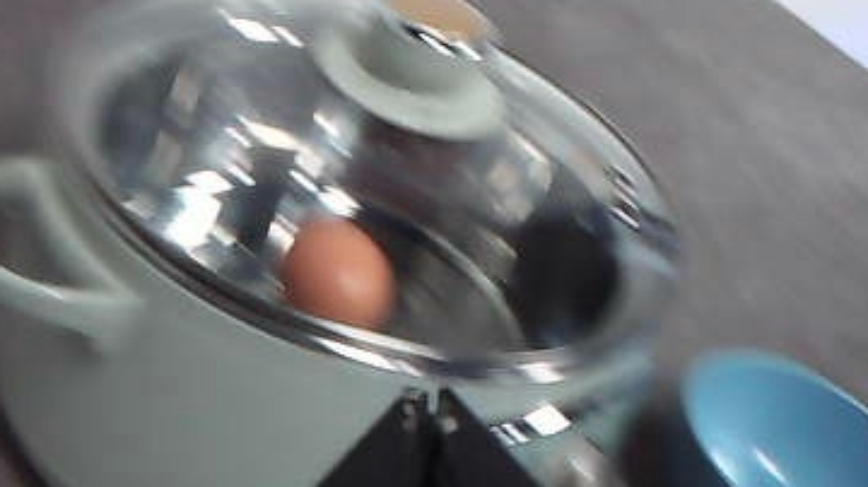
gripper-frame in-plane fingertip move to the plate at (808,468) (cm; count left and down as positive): [-18, +23]
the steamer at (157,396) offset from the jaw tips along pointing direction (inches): 7
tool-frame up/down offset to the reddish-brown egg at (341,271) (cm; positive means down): +10
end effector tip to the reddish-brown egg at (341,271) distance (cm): 28
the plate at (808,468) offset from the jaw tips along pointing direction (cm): 33
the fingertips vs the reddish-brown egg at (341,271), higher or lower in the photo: lower
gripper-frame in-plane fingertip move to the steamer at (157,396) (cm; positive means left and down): [+8, +10]
